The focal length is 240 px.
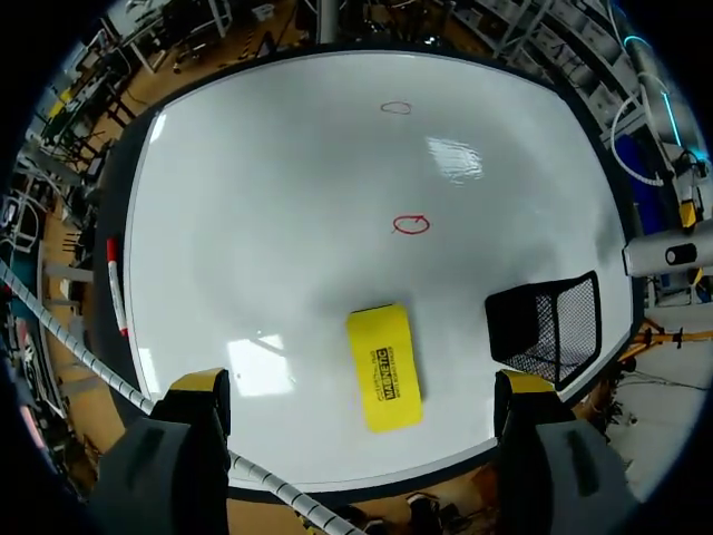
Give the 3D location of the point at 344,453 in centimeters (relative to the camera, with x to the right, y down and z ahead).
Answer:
(-1.8, 18.3, 18.7)

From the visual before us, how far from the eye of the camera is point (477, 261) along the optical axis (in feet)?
0.719

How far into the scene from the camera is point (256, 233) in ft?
0.682

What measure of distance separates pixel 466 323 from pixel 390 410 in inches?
4.30

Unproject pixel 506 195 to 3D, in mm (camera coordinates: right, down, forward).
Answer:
(172, -92, 232)

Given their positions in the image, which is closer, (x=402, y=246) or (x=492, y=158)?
(x=402, y=246)

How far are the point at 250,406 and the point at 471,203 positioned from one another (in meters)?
0.312

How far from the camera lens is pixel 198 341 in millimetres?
191

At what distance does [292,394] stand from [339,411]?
0.154ft

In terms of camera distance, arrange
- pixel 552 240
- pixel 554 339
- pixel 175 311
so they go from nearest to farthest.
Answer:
pixel 554 339, pixel 175 311, pixel 552 240

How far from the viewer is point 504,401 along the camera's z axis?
70 millimetres

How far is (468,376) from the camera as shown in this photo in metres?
0.205

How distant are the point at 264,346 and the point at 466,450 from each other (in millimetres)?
251

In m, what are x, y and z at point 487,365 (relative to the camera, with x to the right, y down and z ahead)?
(0.131, 0.096, 0.207)

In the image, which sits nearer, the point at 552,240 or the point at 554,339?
the point at 554,339

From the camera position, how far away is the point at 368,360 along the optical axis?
179mm

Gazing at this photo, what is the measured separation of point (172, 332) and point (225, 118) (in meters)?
0.272

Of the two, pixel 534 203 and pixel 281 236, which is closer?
pixel 281 236

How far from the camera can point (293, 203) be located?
21.3 centimetres

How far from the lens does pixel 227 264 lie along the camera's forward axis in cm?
20.2

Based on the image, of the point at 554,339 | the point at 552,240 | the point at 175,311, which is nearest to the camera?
the point at 554,339

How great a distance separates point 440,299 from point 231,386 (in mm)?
224

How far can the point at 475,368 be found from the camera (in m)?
0.206
